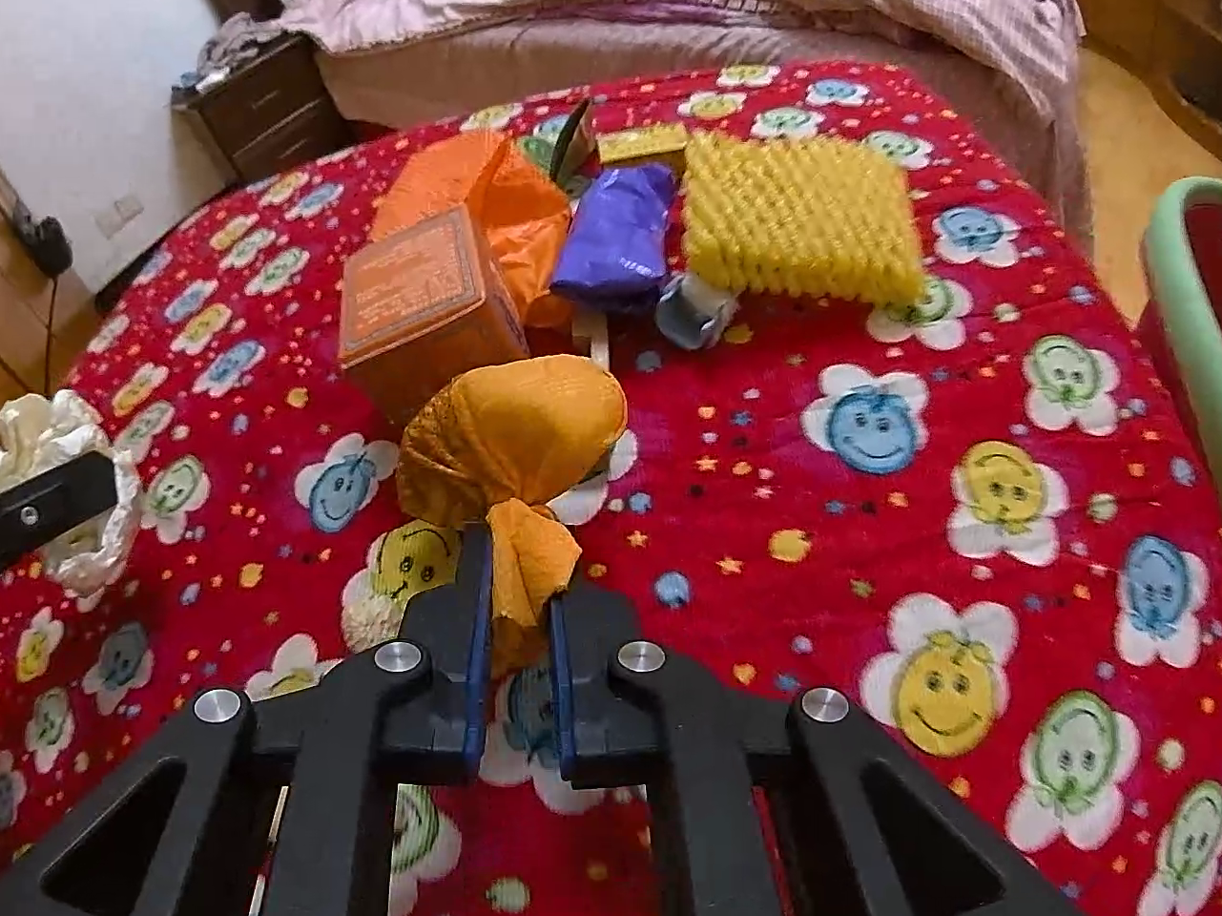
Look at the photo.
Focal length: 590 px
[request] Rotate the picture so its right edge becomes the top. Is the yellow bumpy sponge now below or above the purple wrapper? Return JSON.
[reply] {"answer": "above"}
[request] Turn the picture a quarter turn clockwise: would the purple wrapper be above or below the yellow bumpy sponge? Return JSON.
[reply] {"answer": "above"}
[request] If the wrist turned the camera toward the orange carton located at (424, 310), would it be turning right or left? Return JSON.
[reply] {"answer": "left"}
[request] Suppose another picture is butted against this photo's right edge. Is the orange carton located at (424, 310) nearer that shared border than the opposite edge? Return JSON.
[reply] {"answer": "no"}
